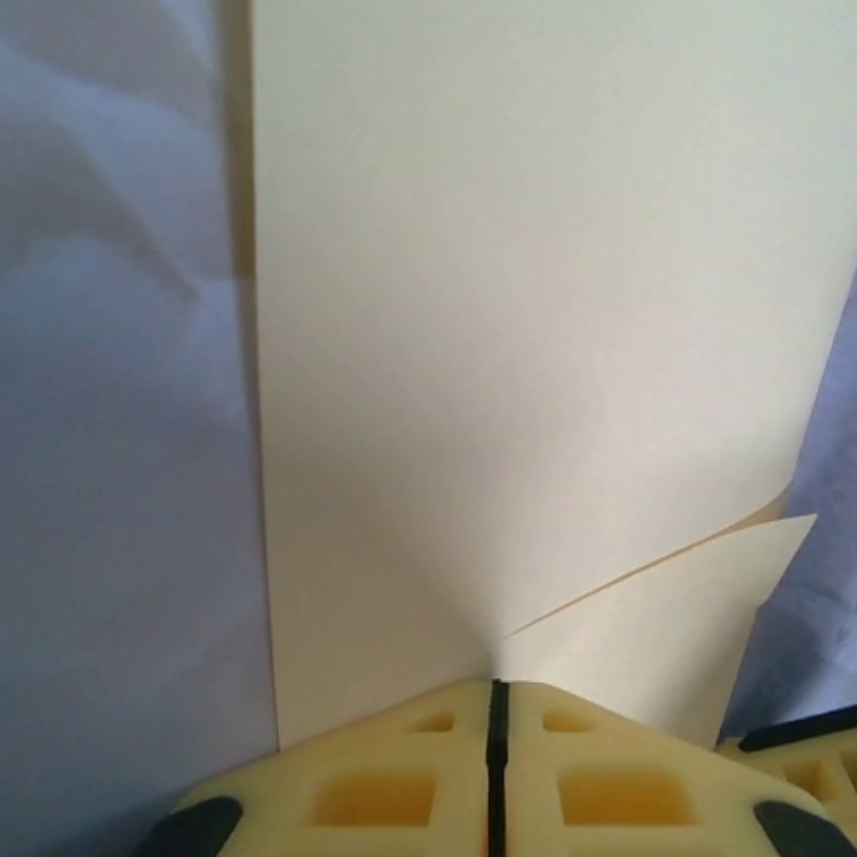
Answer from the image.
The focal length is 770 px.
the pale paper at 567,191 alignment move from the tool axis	0.7 centimeters to the right and 6.1 centimeters up.
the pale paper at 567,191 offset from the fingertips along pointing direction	0.8 centimeters.
